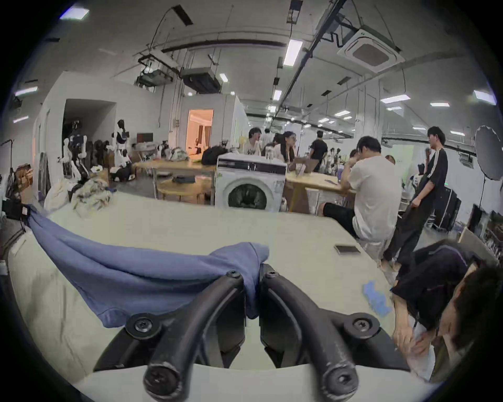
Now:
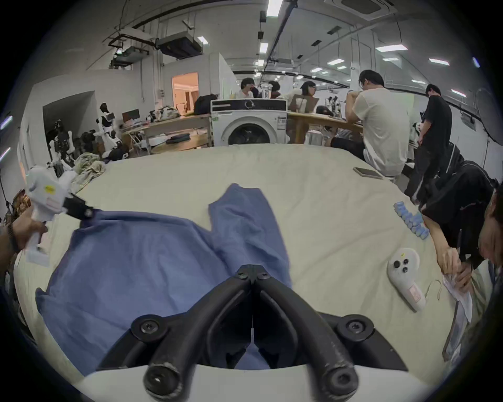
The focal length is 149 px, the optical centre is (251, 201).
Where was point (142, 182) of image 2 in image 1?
[147, 235]
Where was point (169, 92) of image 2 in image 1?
[184, 124]
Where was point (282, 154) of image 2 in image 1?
[271, 228]
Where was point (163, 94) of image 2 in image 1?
[178, 124]
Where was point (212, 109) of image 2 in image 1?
[218, 165]
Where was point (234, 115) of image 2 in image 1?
[237, 174]
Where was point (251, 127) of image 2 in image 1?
[251, 186]
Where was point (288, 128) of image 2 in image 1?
[285, 190]
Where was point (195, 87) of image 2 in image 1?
[209, 122]
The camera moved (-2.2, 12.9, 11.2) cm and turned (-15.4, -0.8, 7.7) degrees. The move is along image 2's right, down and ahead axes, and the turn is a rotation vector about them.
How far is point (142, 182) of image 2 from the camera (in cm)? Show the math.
Match in image 1: (147, 235)
Lens distortion: too large to triangulate
Depth by eye ~ 45.6 cm
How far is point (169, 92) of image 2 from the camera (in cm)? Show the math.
Match in image 1: (184, 124)
Lens distortion: too large to triangulate
Depth by eye ~ 428.3 cm
